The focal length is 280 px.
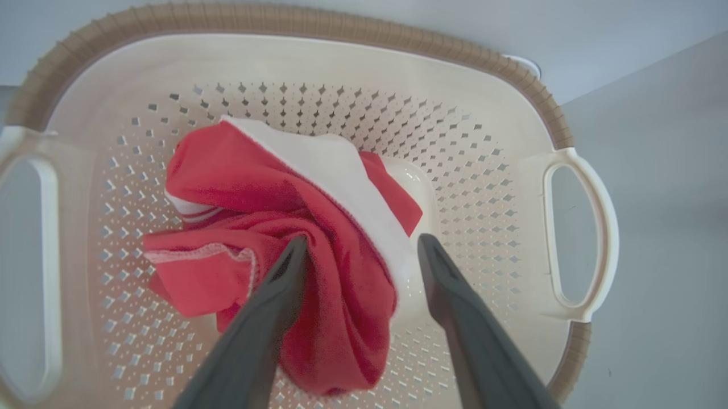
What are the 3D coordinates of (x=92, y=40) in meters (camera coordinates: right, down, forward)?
(-0.122, -0.070, 0.117)

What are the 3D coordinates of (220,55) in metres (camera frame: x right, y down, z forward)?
(-0.075, -0.073, 0.142)

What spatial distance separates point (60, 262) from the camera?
0.13 m

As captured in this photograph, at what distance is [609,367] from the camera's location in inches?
13.84

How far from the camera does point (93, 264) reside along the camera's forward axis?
0.483 ft

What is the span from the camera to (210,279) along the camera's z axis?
0.390 ft

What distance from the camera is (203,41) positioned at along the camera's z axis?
0.442 feet

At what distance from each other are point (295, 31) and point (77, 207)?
0.475 feet

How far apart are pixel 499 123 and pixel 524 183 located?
0.144ft

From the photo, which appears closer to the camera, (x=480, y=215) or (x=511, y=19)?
(x=511, y=19)

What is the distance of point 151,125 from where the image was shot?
15.8cm

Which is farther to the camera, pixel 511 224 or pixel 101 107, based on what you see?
pixel 511 224

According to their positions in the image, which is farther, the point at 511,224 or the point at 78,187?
the point at 511,224

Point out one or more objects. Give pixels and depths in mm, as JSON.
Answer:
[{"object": "clothes", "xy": [238, 187], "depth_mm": 126}]

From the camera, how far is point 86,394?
0.439 ft

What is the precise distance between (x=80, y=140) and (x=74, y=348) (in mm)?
107

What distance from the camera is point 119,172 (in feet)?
0.51

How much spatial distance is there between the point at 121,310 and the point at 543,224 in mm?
272
